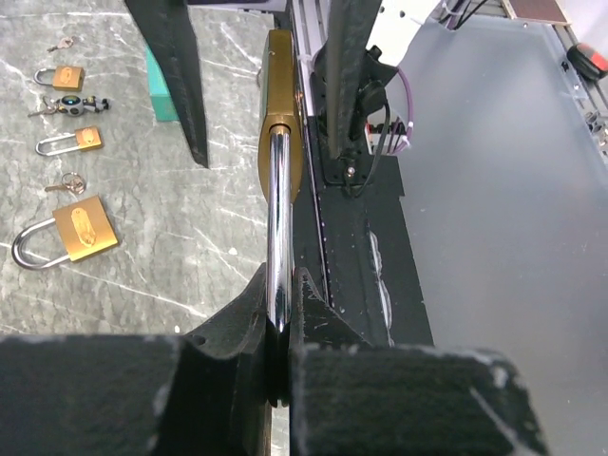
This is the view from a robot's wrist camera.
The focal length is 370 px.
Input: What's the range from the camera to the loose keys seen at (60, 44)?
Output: I'd say 52.2 cm.
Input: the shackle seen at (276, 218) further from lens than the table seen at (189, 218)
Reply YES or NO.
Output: NO
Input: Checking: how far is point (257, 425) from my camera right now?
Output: The camera is 6.8 cm from point (257, 425).
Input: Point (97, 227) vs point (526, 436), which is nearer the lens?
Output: That's point (526, 436).
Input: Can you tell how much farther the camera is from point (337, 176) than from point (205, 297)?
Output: I'd say 8.5 cm.
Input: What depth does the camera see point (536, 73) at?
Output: The camera is 67.6 cm from point (536, 73).
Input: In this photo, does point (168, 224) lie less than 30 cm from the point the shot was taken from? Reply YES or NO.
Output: NO
